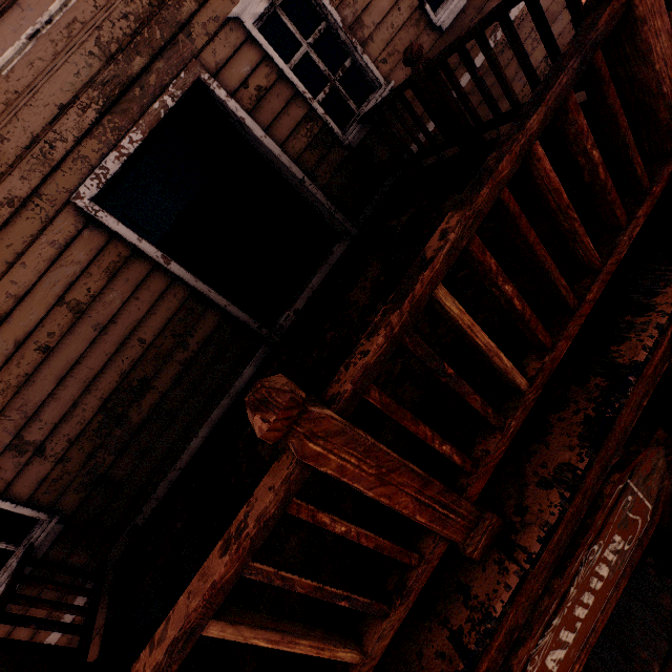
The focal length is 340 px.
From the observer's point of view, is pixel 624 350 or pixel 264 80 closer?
pixel 624 350

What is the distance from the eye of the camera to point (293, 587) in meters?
1.01

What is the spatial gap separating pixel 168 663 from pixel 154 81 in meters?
4.15

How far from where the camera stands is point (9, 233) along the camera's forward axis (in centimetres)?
290

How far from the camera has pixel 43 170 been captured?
2.92 m

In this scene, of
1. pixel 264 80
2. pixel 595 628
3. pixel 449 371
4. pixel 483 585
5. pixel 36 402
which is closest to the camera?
pixel 449 371

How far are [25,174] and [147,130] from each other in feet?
3.53

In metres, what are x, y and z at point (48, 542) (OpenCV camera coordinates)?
(-2.89, 2.07, 3.38)

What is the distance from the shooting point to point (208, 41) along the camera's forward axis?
3.27 meters

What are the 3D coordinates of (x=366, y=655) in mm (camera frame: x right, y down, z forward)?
(109, 1129, 1187)

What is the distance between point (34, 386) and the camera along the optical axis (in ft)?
10.4

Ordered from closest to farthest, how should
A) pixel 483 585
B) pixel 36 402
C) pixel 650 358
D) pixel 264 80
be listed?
pixel 483 585 → pixel 650 358 → pixel 36 402 → pixel 264 80

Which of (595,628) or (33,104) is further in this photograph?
(33,104)

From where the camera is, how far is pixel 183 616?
0.88 metres

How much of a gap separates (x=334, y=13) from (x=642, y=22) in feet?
12.0

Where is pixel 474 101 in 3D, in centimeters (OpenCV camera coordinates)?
(194, -330, 472)

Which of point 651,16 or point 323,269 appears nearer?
point 651,16

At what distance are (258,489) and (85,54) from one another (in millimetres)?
3970

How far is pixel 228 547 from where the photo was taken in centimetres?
92

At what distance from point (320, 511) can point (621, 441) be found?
1285 millimetres

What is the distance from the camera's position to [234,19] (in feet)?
11.0

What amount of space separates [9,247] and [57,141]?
1.01m

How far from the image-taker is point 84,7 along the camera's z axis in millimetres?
2861
